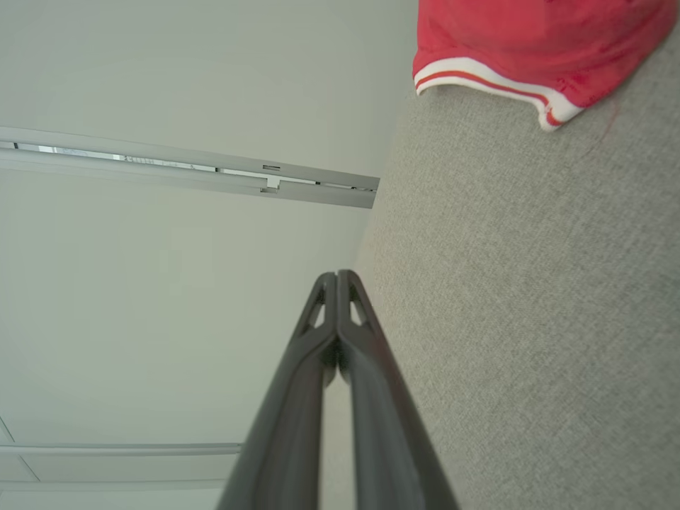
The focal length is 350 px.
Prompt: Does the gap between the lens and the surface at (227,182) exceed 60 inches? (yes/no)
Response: No.

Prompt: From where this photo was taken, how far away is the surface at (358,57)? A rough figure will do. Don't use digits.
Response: Twenty-four inches.

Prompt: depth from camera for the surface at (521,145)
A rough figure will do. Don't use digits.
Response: Seven inches.

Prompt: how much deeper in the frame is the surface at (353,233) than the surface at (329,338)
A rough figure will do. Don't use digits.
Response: Twenty-nine inches.

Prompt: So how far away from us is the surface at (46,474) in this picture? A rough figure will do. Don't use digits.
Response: Forty-three inches.

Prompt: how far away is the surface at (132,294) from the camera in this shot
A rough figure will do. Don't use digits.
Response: Thirty-one inches.

